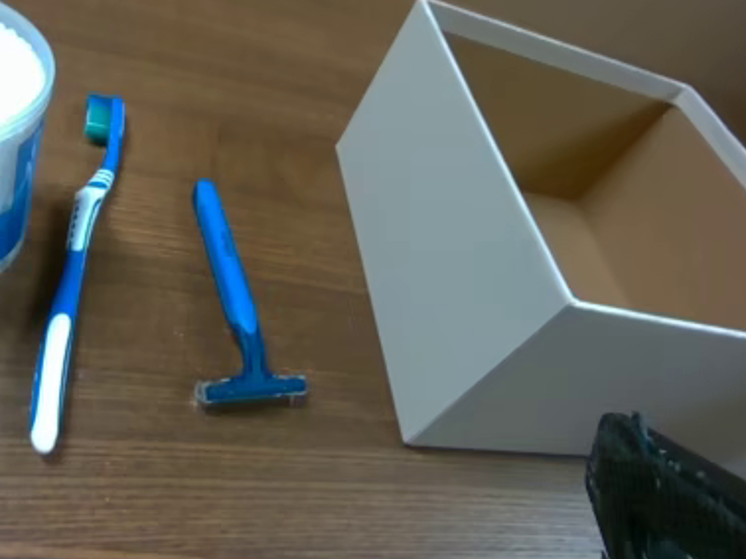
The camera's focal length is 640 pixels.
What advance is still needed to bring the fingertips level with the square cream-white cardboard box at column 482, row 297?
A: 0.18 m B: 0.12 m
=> B
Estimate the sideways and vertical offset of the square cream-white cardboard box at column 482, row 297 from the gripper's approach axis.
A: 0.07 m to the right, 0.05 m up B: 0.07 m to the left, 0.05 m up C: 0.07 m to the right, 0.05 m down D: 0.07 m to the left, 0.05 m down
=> C
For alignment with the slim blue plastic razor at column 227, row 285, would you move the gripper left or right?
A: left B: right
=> A
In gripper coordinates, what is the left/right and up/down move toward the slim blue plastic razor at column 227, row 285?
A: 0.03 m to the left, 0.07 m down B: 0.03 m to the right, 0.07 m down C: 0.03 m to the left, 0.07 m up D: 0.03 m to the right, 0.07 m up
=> A
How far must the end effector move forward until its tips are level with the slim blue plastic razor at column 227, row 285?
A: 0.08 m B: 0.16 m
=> B
